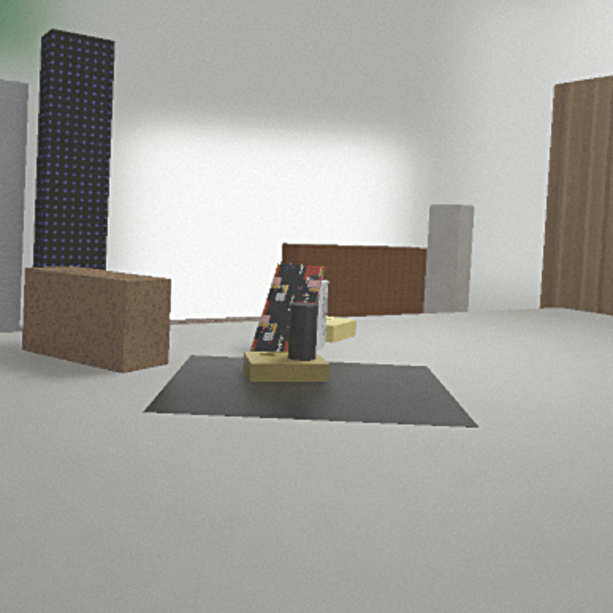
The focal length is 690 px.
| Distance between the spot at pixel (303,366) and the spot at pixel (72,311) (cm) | 26.8 |
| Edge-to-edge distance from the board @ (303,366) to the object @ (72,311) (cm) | 8.5 |
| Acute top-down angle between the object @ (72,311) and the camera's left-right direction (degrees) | 33 |
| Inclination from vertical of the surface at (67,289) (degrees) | 0 |
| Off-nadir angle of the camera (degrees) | 83 |
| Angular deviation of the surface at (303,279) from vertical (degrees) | 44 |
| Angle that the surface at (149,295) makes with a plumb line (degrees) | 0 |
